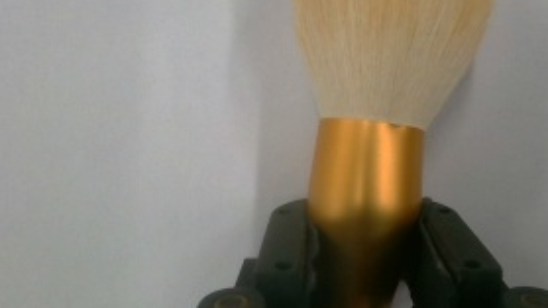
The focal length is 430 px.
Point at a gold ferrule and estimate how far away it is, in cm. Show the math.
Location: (364, 187)
Endpoints: (313, 222), (406, 234)
Apparent size = sqrt((406 - 313)^2 + (234 - 222)^2) = 94 px
Real size ≈ 1.8 cm
Depth = focal length * real size / apparent size = 430 * 1.8 / 94 = 8.2 cm
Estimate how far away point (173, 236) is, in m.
0.109
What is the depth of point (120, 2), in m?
0.107
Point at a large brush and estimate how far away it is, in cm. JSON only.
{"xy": [391, 26], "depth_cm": 7.0}
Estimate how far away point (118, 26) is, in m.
0.107
